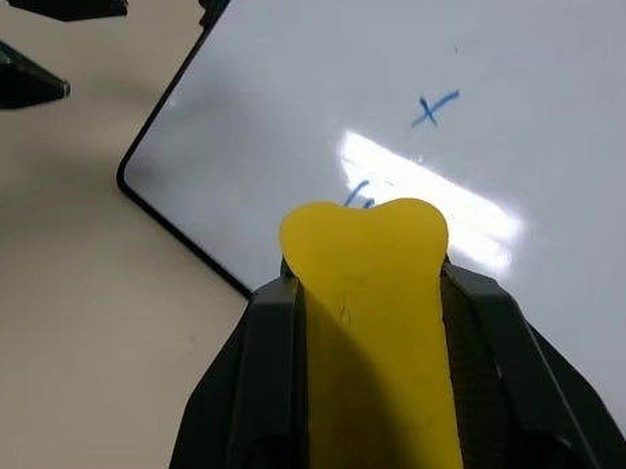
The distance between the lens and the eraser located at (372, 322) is 0.090 m.
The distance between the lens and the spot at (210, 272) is 0.242 m.
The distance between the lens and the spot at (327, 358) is 0.088 m.
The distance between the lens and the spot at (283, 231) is 0.100 m.
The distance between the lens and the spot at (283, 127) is 0.242 m.
